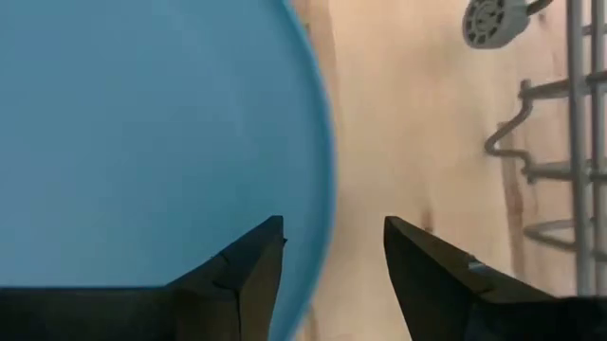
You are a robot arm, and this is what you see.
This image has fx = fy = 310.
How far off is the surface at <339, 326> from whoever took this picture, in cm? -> ~15.5 cm.
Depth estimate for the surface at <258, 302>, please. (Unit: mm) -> ~70 mm.
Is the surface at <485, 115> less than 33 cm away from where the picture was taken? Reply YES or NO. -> YES.
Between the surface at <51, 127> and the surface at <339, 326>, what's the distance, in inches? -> ~6.3 in.
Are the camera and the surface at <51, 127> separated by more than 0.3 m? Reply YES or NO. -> NO.
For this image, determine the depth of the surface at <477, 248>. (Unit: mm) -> ~169 mm.
